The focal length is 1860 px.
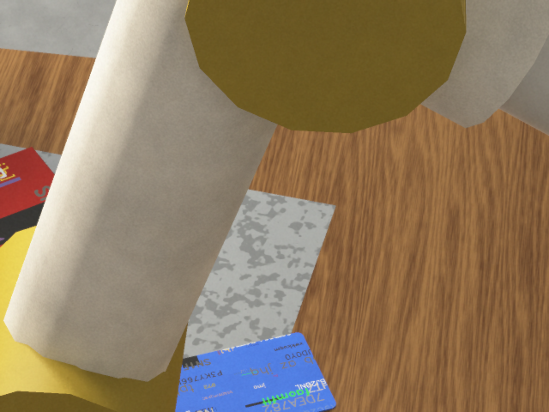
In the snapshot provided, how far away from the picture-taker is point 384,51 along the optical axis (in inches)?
22.70

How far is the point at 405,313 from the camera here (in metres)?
0.957

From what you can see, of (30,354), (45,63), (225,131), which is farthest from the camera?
(45,63)

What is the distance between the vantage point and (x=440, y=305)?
0.962 meters

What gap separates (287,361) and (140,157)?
329 mm

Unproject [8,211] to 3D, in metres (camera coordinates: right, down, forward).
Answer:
(-0.139, 0.003, 0.966)

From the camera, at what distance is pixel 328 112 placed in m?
0.594

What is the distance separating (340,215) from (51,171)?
158mm

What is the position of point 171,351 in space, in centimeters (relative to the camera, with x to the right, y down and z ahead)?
(-3.9, 5.5, 70.5)

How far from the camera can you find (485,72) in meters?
0.593

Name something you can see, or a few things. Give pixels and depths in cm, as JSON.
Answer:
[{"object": "card", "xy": [255, 379], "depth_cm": 91.9}]

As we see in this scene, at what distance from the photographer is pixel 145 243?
64.1cm

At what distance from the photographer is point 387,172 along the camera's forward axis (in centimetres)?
104.0

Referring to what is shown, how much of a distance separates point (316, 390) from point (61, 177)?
0.970ft

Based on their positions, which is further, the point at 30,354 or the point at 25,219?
the point at 25,219

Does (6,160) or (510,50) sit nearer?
(510,50)

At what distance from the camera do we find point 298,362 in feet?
3.044
